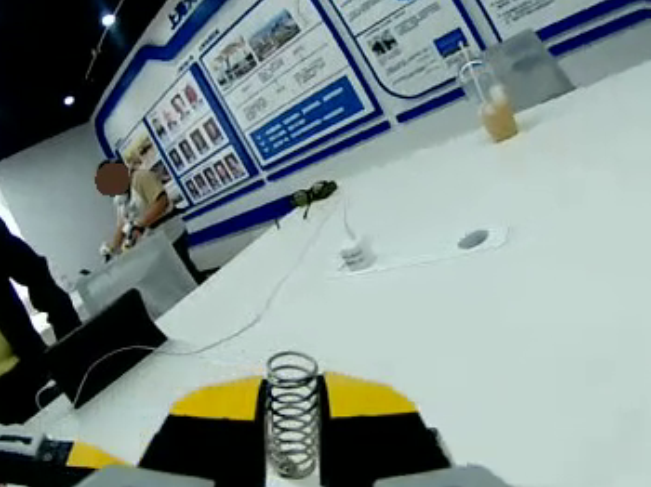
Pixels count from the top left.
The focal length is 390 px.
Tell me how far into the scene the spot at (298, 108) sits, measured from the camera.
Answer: 259.0cm
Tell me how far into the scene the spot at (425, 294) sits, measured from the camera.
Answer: 41.4cm
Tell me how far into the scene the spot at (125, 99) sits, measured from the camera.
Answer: 358.1cm
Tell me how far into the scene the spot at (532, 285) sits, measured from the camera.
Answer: 32.2cm
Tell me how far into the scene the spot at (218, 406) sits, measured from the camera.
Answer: 8.5cm
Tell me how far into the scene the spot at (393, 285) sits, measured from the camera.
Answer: 47.1cm
